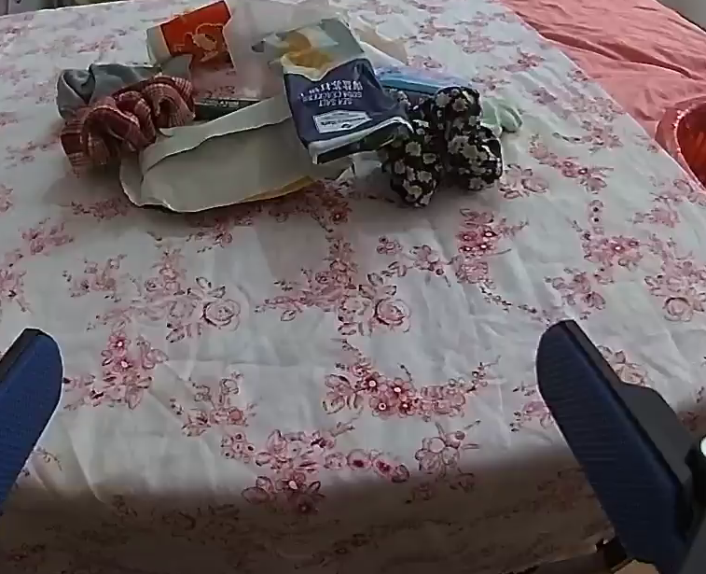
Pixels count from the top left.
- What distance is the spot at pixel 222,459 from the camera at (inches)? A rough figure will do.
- ~8 in
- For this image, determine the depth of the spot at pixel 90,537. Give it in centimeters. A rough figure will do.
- ~20 cm
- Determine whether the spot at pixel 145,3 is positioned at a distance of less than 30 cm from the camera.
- no
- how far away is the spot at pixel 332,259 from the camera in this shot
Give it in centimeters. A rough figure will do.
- ~28 cm
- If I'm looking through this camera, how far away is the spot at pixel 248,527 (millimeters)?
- ~206 mm
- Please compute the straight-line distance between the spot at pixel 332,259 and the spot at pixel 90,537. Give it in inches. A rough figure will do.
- ~7 in
